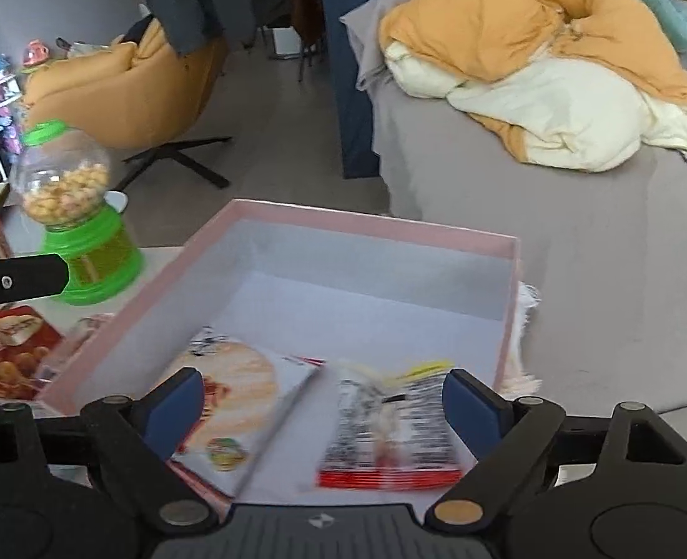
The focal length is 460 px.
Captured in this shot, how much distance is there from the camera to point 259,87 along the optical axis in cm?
272.3

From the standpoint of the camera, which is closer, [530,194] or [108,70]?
[530,194]

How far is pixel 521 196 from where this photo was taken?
1.859 feet

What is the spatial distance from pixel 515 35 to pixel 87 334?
791 mm

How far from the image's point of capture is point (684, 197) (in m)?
0.519

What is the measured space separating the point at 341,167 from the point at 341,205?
0.286m

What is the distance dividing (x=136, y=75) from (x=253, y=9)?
41.3 centimetres

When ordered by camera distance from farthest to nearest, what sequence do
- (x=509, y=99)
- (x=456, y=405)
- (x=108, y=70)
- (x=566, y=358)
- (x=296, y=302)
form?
(x=108, y=70) > (x=509, y=99) > (x=566, y=358) > (x=296, y=302) > (x=456, y=405)

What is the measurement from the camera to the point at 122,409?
8.4cm

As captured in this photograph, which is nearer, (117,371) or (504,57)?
(117,371)

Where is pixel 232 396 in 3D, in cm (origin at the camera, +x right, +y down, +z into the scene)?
(-6.1, 6.4, 24.6)

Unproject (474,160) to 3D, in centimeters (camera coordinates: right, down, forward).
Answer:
(20.0, -17.9, 67.3)

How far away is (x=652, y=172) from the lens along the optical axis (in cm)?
56.8

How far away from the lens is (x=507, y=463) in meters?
0.068

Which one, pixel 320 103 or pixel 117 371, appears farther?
pixel 320 103

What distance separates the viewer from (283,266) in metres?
0.340

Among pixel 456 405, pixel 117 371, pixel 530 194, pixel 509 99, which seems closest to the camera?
pixel 456 405

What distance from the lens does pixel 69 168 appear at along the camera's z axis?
0.990 ft

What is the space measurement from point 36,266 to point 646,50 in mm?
843

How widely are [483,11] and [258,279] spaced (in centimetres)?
69.4

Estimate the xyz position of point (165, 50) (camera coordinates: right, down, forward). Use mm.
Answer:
(-532, -689, 1207)

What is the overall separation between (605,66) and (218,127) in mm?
1964

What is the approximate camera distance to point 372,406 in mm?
238
